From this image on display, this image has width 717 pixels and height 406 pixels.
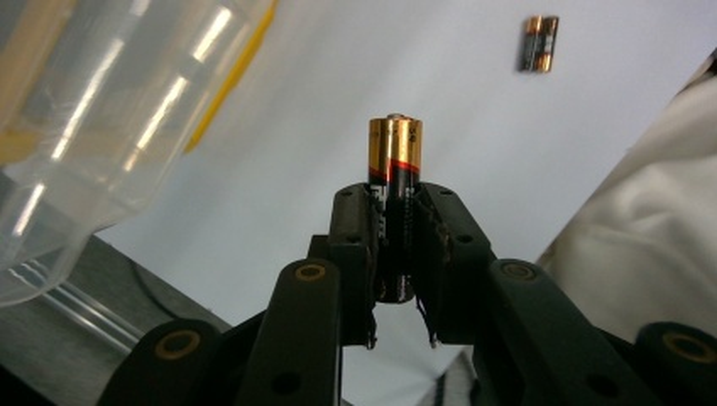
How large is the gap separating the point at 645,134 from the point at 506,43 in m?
0.18

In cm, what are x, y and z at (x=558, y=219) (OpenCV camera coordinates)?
(21.3, 1.7, 38.9)

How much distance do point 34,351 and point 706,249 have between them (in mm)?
1505

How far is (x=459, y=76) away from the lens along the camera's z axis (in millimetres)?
361

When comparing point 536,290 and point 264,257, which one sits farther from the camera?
point 264,257

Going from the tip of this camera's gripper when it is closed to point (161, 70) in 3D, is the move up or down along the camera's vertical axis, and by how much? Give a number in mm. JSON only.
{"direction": "up", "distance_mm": 98}

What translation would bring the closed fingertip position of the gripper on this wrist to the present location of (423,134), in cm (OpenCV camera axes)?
(5.6, -7.7, 25.7)

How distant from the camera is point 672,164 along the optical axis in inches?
15.25

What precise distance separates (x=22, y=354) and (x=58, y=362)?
0.10 metres

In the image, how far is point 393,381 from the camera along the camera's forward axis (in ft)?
1.38

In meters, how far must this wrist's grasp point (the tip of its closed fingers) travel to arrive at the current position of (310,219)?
0.28

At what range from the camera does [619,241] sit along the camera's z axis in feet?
1.29

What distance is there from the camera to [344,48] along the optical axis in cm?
35.3

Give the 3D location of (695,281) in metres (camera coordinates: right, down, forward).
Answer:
(0.336, 0.078, 0.363)

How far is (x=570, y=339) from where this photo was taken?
53mm

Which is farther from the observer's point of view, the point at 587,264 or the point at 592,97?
the point at 587,264

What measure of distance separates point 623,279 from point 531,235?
0.11 meters

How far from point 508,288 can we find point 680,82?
44.6 cm

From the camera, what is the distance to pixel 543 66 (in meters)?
0.35

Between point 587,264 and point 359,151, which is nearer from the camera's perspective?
point 359,151

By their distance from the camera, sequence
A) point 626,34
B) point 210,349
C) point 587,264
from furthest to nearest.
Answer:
point 587,264
point 626,34
point 210,349

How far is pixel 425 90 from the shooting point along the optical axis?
0.36 meters

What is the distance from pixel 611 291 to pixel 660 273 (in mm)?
50

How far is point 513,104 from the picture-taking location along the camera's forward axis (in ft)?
1.20

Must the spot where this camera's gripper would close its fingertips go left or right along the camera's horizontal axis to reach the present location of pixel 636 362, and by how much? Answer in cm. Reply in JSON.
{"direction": "right", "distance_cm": 3.4}

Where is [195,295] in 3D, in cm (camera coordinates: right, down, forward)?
(-17.6, 9.9, 39.5)

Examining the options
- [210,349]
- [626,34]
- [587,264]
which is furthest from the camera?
[587,264]
